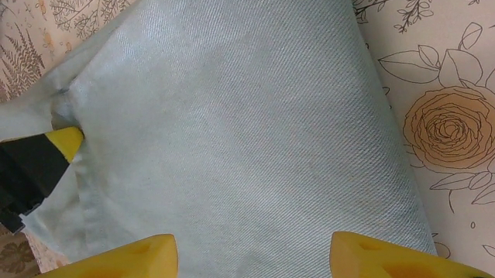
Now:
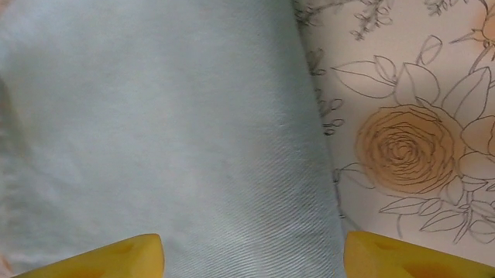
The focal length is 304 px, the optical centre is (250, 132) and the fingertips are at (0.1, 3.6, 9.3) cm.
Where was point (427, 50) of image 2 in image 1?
[468, 36]
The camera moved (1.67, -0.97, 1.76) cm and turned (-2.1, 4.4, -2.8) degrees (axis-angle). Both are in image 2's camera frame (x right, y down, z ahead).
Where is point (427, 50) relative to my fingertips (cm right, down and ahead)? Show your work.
Same point in image 1: (468, 36)
Lens distortion: small, but the point shifts too little to triangulate reliably
Depth by eye: about 10.8 cm
Right of the camera = (x - centre x) * depth / focal length = (427 - 250) * 10.8 / 304 = 6.3 cm
Down from the camera = (y - centre y) * depth / focal length = (50 - 132) * 10.8 / 304 = -2.9 cm
From the fingertips = (right, down, depth) - fingertips = (6.3, -2.9, 10.8) - (0.1, 3.6, 9.3) = (6.2, -6.5, 1.5) cm
Would the fingertips close on that exact spot? no
